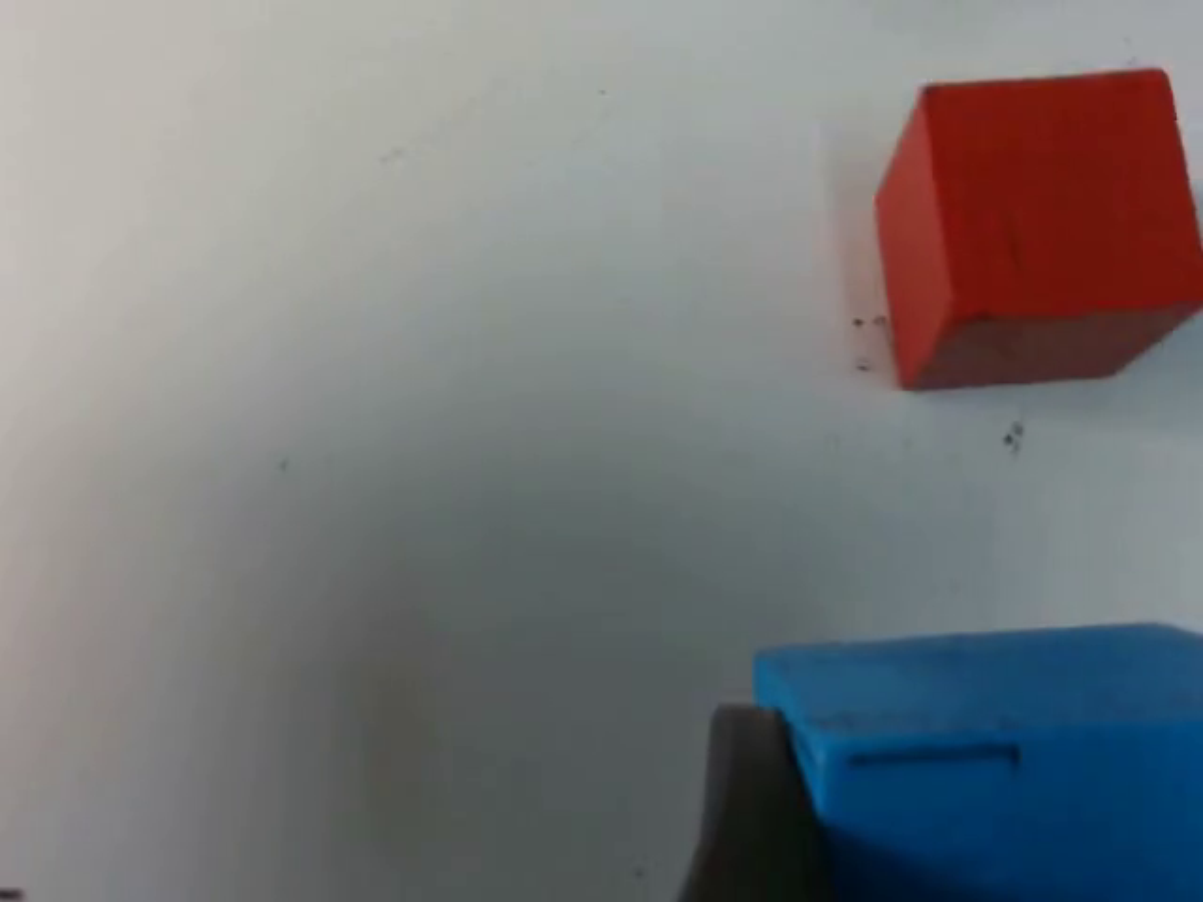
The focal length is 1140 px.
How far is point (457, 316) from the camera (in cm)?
27.5
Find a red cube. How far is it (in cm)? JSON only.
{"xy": [1034, 226], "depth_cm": 22.0}
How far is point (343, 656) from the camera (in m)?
0.262
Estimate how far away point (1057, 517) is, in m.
0.260
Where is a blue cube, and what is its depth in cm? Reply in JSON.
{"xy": [997, 754], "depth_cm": 9.3}
